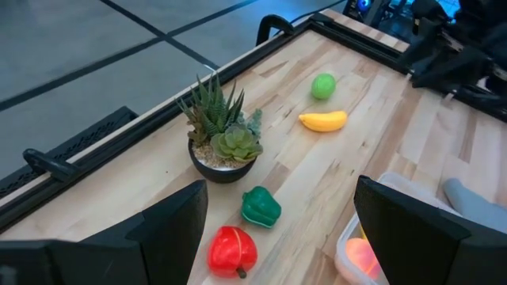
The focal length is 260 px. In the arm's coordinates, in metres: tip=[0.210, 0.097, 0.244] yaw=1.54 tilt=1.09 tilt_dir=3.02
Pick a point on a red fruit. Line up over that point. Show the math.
Red fruit: at (233, 249)
Going straight down, the gripper lands: below the picture
Error right in the picture ≈ 0.000 m
Error up in the picture ≈ 0.047 m
Picture right, in the arm's axes = (cos(yaw), sin(yaw)) = (cos(1.54), sin(1.54)) = (0.031, 1.000)
Picture up, in the arm's axes = (-sin(yaw), cos(yaw)) = (-1.000, 0.031)
Move = error right × picture right + error up × picture up = 0.000 × (0.031, 1.000) + 0.047 × (-1.000, 0.031) = (-0.047, 0.001) m
New position = tip + move = (0.210, 0.097) + (-0.047, 0.001) = (0.163, 0.098) m
Distance to move = √((-0.047)² + 0.001²) = 0.047 m
Already lined up (within 0.02 m)? 0.047 ≥ 0.02, so no
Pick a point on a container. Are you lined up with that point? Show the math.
Container: at (391, 179)
Going straight down, the gripper lands: below the picture
Error right in the picture ≈ 0.219 m
Error up in the picture ≈ 0.152 m
Picture right, in the arm's axes = (cos(yaw), sin(yaw)) = (cos(1.54), sin(1.54)) = (0.031, 1.000)
Picture up, in the arm's axes = (-sin(yaw), cos(yaw)) = (-1.000, 0.031)
Move = error right × picture right + error up × picture up = 0.219 × (0.031, 1.000) + 0.152 × (-1.000, 0.031) = (-0.145, 0.224) m
New position = tip + move = (0.210, 0.097) + (-0.145, 0.224) = (0.065, 0.321) m
Distance to move = √((-0.145)² + 0.224²) = 0.267 m
Lined up (within 0.02 m)? 0.267 ≥ 0.02, so no
